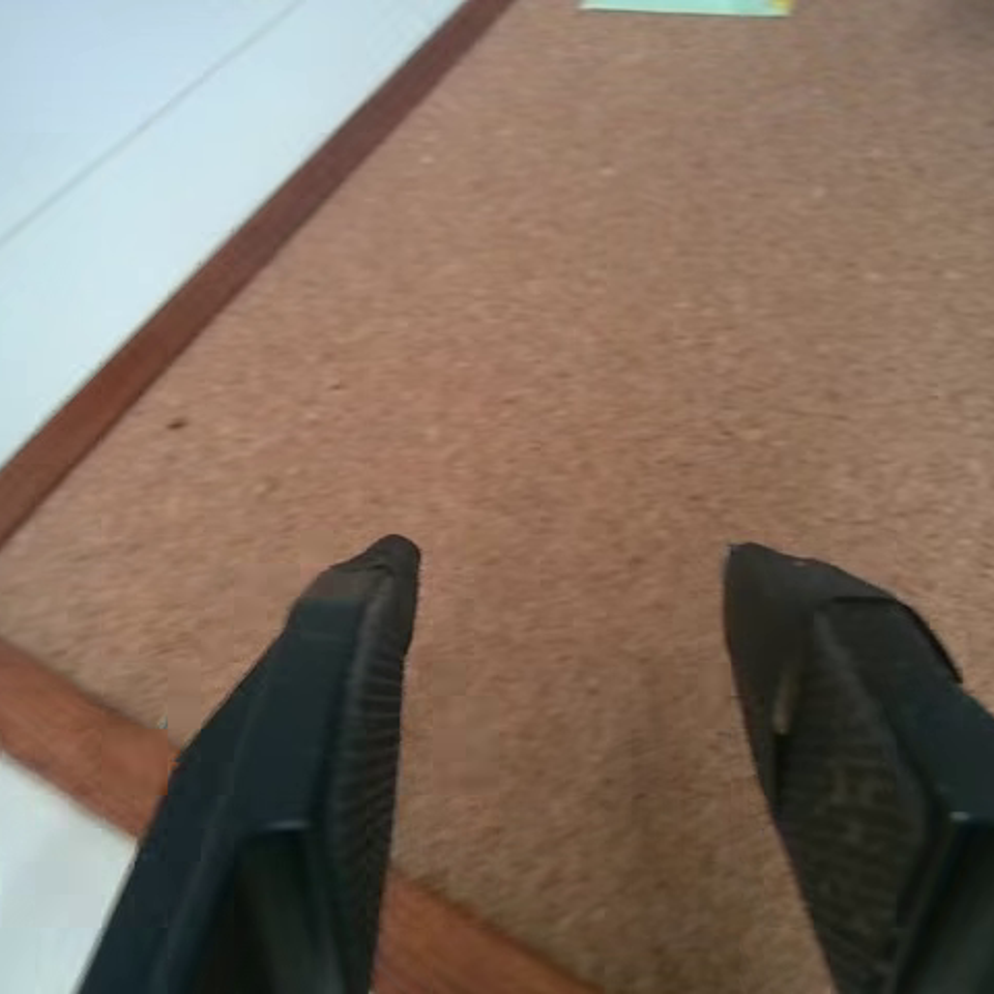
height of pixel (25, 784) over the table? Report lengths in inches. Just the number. 0.0
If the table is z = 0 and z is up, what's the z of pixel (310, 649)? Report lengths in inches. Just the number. 3.5
